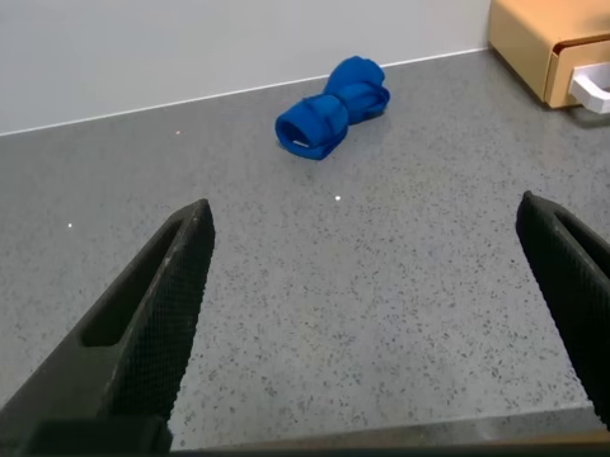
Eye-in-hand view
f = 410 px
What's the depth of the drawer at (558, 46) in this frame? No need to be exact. 43 centimeters from the camera.
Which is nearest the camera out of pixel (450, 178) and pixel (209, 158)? Closer: pixel (450, 178)
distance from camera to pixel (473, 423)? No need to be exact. The camera is 24 centimeters from pixel (473, 423).
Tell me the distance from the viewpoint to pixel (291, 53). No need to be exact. About 64 centimeters.
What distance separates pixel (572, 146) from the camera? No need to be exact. About 41 centimeters.
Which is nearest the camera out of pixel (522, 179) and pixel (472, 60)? Pixel (522, 179) is nearer the lens.
